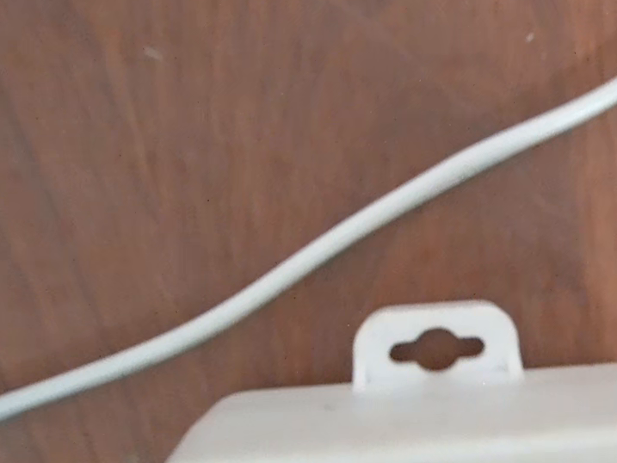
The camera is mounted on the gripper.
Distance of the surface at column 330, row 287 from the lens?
approximately 9.8 cm
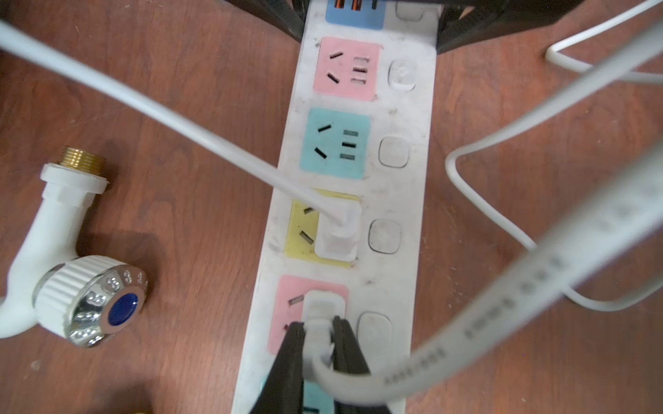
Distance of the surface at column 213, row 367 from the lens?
approximately 13.4 cm
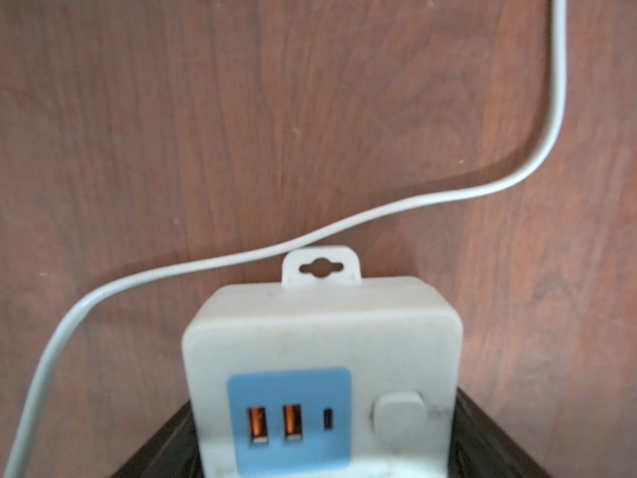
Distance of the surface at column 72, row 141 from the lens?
approximately 8.7 cm
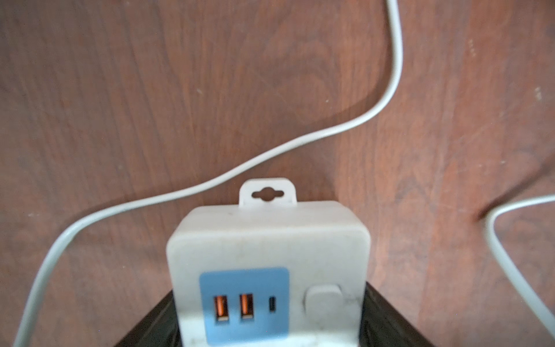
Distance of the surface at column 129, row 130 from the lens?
approximately 8.5 cm
